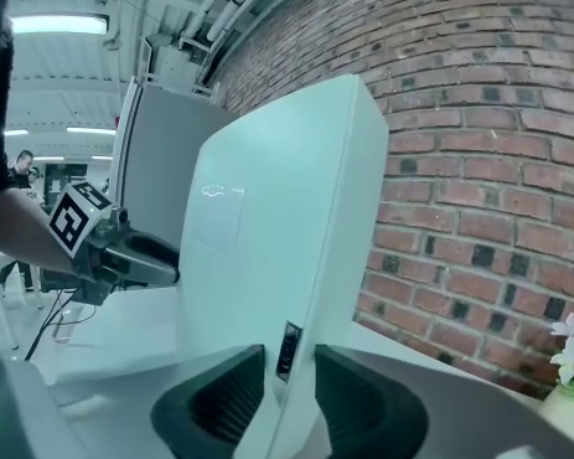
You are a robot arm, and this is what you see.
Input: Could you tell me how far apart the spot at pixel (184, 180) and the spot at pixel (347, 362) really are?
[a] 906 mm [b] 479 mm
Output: a
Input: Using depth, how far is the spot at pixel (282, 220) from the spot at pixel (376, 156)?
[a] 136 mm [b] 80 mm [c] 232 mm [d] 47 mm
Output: b
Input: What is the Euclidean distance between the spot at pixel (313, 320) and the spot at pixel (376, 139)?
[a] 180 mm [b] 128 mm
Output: b
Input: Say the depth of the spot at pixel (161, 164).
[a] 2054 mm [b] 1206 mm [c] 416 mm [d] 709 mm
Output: d
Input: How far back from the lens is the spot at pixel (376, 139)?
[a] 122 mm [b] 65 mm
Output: a
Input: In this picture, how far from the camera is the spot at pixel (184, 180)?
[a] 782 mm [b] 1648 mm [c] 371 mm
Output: a
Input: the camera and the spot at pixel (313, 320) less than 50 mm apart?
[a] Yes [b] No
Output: b
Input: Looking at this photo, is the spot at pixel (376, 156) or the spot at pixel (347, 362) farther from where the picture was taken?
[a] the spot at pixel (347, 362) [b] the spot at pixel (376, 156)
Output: b
